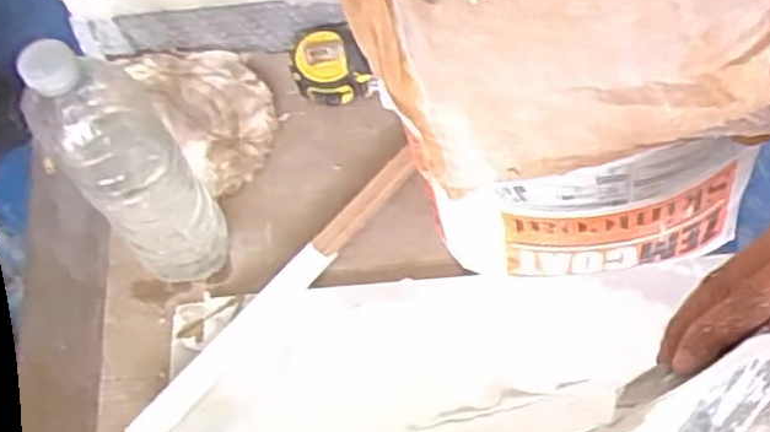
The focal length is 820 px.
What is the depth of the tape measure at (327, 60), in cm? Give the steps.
Opposite edges: (312, 27), (345, 105)
True span ≈ 7.8 cm
Span in the image = sqrt((345 - 312)^2 + (105 - 27)^2) = 85 px
Depth = focal length * true span / span in the image = 820 * 7.8 / 85 = 75.2 cm
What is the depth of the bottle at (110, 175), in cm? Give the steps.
Opposite edges: (26, 46), (224, 269)
True span ≈ 21.5 cm
Span in the image = sqrt((224 - 26)^2 + (269 - 46)^2) = 298 px
Depth = focal length * true span / span in the image = 820 * 21.5 / 298 = 59.2 cm
